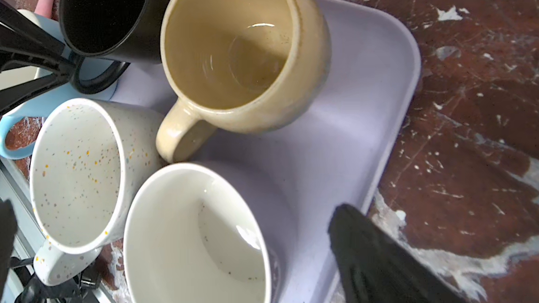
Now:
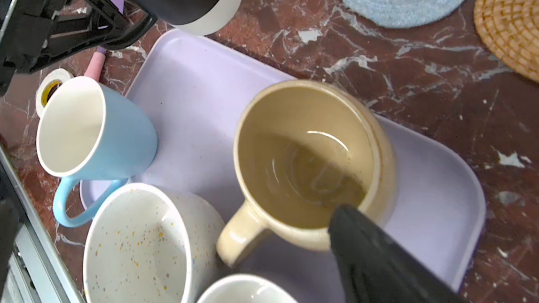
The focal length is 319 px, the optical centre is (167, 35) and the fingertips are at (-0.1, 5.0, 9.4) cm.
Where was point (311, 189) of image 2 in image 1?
[255, 80]
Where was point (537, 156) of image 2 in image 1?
[475, 5]
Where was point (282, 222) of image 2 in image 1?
[211, 109]
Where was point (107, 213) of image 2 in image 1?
[49, 134]
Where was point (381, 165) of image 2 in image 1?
[301, 29]
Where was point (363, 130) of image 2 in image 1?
out of view
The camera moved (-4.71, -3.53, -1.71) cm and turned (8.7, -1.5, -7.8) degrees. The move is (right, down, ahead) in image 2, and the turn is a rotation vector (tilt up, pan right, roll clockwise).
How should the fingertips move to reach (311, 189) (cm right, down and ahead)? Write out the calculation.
Match in image 1: (255, 80)
Lens distortion: small
With the camera's turn undone = (255, 80) rotated by (-8.7, 1.5, 7.8) degrees = (257, 144)
Shift in x = 257 - 311 = -54 px
Pixels from centre = 257 - 167 = 90 px
Depth = (focal length × move right - pixels from centre × move ahead) / shift = (319 × (-4.71) - 90 × (-1.71)) / (-54) = (-1502.49 - (-153.9)) / (-54) = -1348.59 / (-54) = 25.0 cm
Right of the camera ≈ 11.3 cm
Down from the camera ≈ 11.3 cm
From the fingertips = (right, down, depth) - fingertips = (11.3, 11.3, 25.0) - (-0.1, 5.0, 9.4) = (11.4, 6.3, 15.6) cm
Between the fingers? no
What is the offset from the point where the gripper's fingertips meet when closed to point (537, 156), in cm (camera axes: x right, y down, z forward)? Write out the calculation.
Match in image 1: (475, 5)
Lens distortion: small, but non-square pixels can throw off triangulation
Estimated depth ≈ 20.7 cm
Right of the camera ≈ 24.1 cm
Down from the camera ≈ 7.3 cm
From the fingertips = (right, down, depth) - fingertips = (24.1, 7.3, 20.7) - (-0.1, 5.0, 9.4) = (24.2, 2.3, 11.3) cm
Between the fingers? no
